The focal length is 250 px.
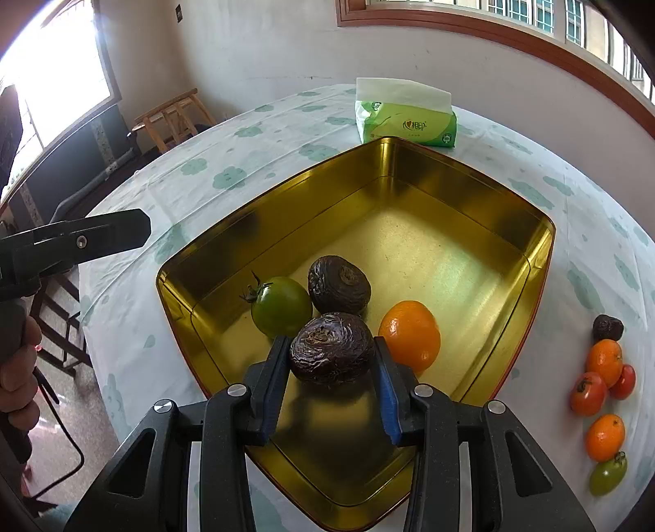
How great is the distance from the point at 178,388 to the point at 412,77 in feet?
3.120

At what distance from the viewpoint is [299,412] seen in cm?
12.7

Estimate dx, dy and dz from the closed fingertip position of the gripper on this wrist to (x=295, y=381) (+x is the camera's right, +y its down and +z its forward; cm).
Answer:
(-2.0, 2.5, 0.9)

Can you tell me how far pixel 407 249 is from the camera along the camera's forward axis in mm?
189

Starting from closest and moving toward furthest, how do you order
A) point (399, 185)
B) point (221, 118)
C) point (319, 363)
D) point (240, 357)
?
point (319, 363) → point (240, 357) → point (399, 185) → point (221, 118)

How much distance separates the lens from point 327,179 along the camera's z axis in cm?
19.8

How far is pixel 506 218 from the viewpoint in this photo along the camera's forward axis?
17.0 centimetres

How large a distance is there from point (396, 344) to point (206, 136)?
513 mm

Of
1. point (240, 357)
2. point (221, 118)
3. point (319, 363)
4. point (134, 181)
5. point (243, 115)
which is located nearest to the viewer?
point (319, 363)

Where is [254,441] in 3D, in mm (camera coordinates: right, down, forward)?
(-23, 51, 64)

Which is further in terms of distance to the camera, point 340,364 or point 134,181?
point 134,181

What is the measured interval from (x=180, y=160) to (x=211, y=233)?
12.95 inches

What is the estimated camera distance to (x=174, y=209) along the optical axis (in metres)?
0.258

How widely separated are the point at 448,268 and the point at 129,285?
11.37 inches

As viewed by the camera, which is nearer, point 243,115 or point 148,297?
point 148,297

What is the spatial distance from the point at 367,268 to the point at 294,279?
0.053m

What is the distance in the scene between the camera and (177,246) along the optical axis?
21.7 centimetres

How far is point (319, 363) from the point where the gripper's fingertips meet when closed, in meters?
0.034

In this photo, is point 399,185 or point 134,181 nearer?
point 399,185

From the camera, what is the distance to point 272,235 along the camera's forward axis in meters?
0.192

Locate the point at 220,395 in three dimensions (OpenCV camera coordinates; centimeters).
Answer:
(-3.6, 3.9, 7.2)

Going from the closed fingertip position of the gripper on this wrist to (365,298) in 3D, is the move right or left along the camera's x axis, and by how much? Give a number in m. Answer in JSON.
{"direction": "right", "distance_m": 0.020}

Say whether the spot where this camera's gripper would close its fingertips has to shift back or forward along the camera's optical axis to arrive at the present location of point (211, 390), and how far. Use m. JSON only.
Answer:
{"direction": "back", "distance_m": 0.032}

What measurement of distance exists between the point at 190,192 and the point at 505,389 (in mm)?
374

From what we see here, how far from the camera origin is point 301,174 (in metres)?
0.176

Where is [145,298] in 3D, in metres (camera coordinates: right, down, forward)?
(-0.165, 0.019, 0.183)

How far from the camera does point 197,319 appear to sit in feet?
0.541
